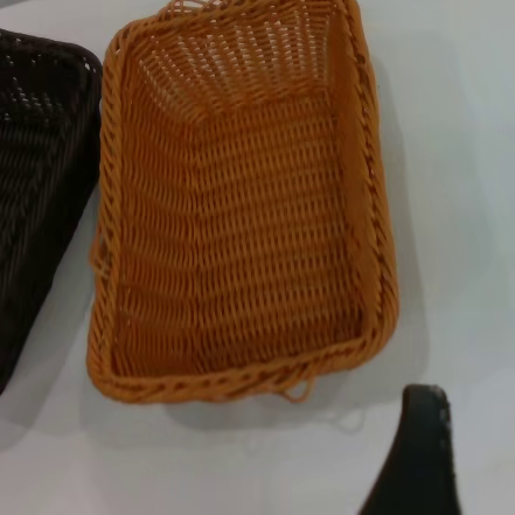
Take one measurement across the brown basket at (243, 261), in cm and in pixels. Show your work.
Physical span ≈ 19.7 cm
Edge pixels: (102, 194), (385, 187)
Span in the image = √((385 − 102)² + (194 − 187)²) = 283 px
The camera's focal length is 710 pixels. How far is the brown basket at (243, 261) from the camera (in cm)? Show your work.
Distance from the camera = focal length × physical span / span in the image = 710 × 19.7 / 283 = 49.4 cm
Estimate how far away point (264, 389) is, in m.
0.40
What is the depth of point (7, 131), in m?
0.64
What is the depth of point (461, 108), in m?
0.56
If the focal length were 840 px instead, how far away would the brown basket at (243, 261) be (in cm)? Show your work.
Distance from the camera = focal length × physical span / span in the image = 840 × 19.7 / 283 = 58.5 cm
